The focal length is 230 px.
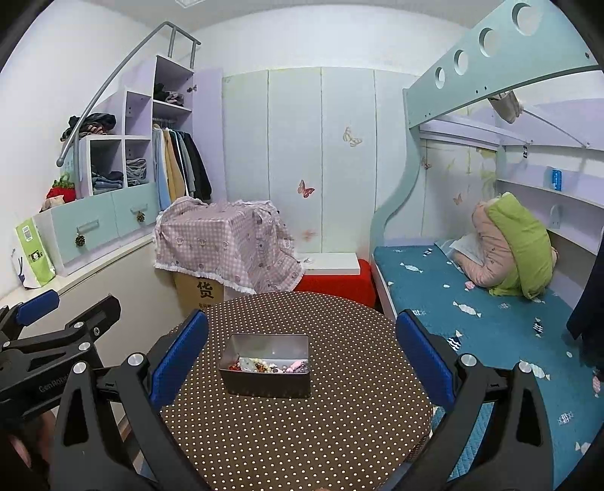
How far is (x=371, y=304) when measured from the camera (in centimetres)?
152.9

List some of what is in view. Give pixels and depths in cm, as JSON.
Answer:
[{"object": "blue mattress", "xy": [471, 302], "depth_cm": 93.3}, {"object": "tin", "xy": [266, 382], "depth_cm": 30.7}]

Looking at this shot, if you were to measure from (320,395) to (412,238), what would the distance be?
161.2cm

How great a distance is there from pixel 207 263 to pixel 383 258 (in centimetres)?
112.2

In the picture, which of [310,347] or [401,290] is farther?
[401,290]

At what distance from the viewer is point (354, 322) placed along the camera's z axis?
51.1cm

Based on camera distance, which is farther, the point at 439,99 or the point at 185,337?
the point at 439,99

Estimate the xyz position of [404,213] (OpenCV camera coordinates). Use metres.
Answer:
(0.767, -0.246, 1.624)

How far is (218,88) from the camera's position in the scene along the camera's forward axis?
1.419 m

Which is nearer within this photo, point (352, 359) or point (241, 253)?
point (352, 359)

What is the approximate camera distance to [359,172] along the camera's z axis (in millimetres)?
1585

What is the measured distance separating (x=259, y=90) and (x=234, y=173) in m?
0.683

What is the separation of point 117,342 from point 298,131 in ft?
5.620

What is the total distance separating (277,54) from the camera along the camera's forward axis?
1336 millimetres

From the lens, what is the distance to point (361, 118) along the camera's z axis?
1.451m

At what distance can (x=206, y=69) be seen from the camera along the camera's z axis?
52.83 inches

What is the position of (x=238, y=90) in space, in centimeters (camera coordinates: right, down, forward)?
(-49.1, -120.0, 145.9)

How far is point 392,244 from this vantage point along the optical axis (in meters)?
1.710
